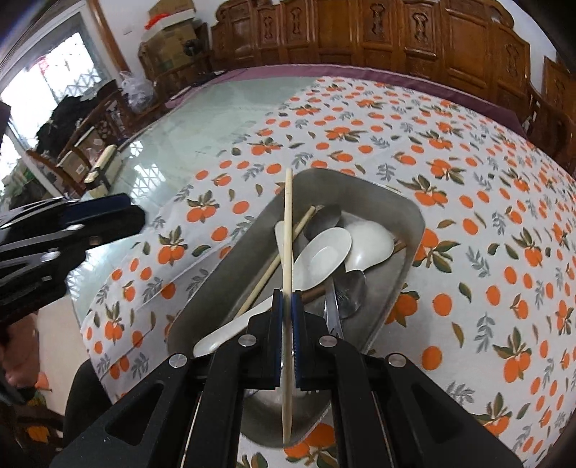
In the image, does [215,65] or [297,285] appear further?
[215,65]

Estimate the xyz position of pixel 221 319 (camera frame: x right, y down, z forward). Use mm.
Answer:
(-59, 71, 190)

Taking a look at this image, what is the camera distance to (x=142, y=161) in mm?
452

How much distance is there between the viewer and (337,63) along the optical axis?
0.904 m

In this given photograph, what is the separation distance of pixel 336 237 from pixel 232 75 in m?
1.519

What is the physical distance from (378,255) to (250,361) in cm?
14.1

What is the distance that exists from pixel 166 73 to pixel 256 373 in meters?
1.863

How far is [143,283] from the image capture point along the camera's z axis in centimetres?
23.9

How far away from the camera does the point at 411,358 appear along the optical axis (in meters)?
0.143

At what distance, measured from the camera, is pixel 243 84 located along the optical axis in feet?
1.952

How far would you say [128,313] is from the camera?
0.720ft

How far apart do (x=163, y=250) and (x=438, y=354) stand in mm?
325

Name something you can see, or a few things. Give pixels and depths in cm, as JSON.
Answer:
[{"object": "metal tray", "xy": [403, 252], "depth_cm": 19.0}, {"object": "pale chopstick", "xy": [288, 230], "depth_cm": 14.9}]

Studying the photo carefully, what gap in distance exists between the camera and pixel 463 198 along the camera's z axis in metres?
0.207

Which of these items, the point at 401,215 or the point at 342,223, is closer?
the point at 401,215

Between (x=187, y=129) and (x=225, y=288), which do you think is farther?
(x=187, y=129)

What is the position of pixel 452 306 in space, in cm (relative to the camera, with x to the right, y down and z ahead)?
(15.1, 5.8, 15.3)

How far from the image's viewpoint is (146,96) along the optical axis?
1175mm
